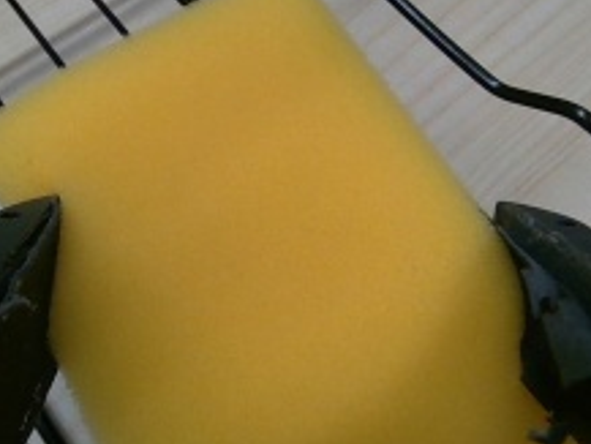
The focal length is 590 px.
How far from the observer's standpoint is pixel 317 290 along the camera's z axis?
0.305 feet

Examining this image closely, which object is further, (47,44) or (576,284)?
(47,44)

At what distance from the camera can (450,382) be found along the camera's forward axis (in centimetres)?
9.1

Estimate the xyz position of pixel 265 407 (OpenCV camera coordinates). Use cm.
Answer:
(-0.5, 2.7, 8.7)

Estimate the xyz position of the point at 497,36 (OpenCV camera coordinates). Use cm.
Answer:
(6.3, -5.9, 19.4)

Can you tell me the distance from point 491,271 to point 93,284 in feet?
0.205

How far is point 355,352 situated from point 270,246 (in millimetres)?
21

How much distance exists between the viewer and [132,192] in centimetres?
9.6

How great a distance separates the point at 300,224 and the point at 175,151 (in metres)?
0.025

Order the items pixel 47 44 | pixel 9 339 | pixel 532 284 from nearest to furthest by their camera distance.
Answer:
pixel 9 339
pixel 532 284
pixel 47 44

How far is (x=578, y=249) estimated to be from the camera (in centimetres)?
8.6

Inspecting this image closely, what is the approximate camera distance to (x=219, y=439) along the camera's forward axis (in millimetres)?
86

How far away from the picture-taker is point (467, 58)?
14.3cm

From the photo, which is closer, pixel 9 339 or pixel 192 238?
pixel 9 339

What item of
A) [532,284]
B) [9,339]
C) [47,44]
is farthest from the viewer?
[47,44]

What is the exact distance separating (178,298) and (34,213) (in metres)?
0.026

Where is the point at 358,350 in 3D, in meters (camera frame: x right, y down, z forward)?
(0.009, 0.019, 0.090)

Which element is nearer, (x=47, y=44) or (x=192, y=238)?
(x=192, y=238)

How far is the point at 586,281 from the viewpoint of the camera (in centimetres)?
8.2

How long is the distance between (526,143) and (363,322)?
0.113 metres

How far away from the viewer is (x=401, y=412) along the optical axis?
0.089 metres

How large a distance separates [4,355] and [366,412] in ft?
0.166

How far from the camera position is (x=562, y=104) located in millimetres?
129
